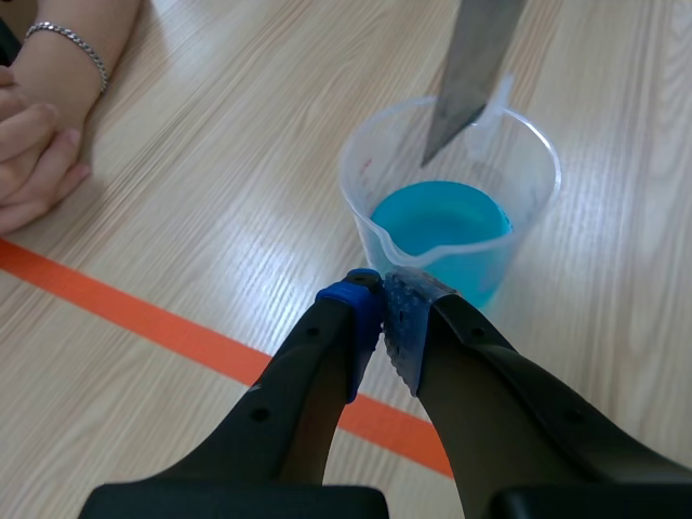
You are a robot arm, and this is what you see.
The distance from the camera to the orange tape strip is 20.8 cm.
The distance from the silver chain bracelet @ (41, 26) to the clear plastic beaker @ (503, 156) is 39.6 cm.
